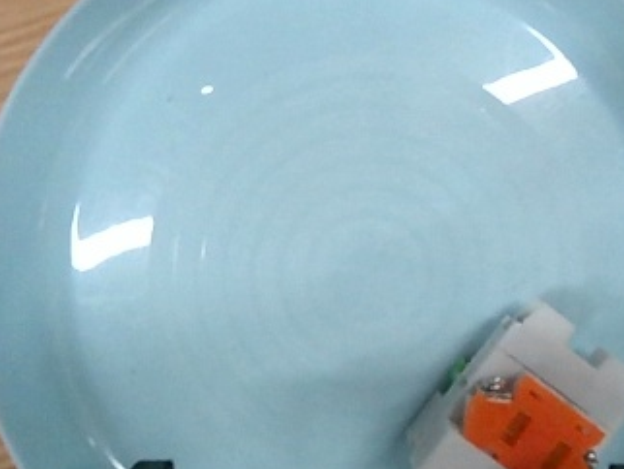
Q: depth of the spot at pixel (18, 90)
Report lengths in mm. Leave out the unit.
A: 181
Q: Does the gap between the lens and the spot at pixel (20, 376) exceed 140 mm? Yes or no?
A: Yes.
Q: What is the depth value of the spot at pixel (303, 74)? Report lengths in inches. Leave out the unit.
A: 8
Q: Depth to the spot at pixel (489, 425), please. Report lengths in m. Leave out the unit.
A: 0.17
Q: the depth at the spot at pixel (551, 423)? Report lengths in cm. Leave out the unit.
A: 16
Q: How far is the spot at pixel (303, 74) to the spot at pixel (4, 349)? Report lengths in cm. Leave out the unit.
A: 10
